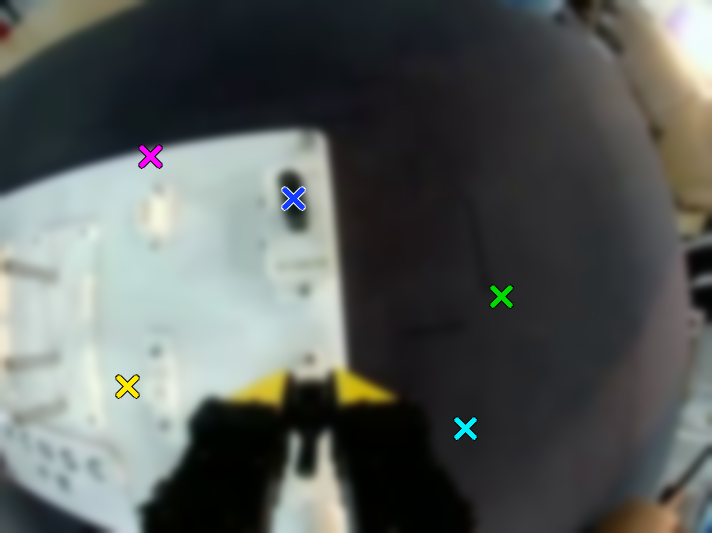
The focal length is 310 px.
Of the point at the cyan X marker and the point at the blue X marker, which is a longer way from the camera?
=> the point at the cyan X marker
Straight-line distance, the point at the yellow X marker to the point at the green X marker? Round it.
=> 21 centimeters
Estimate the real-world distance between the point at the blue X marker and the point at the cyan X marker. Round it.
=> 15 centimeters
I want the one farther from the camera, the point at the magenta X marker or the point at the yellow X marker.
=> the point at the magenta X marker
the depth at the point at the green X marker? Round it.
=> 16 centimeters
